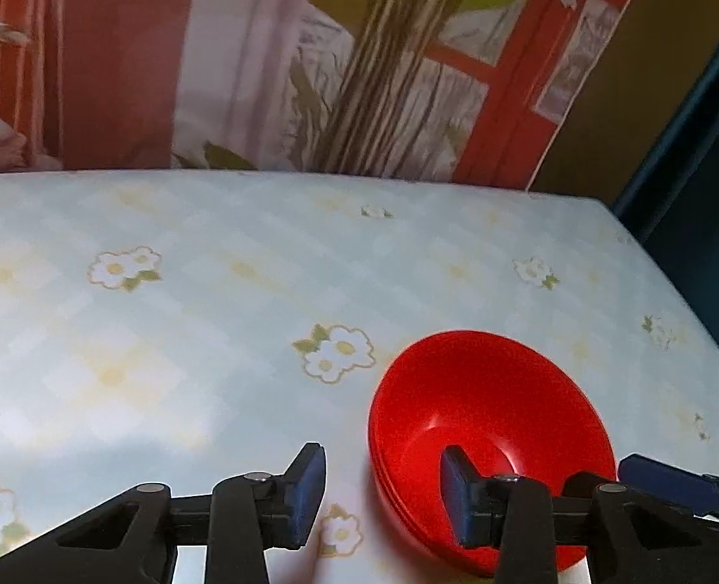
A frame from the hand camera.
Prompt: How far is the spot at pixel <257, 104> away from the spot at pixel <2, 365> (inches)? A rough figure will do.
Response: Approximately 12 inches

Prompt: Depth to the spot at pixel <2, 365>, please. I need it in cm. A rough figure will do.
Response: Approximately 20 centimetres

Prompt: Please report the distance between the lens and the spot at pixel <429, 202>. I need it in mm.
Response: Approximately 425 millimetres

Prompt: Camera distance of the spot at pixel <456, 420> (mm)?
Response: Approximately 227 millimetres

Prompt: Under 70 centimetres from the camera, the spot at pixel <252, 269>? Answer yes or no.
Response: Yes

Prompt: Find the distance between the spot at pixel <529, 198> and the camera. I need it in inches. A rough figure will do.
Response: Approximately 20 inches

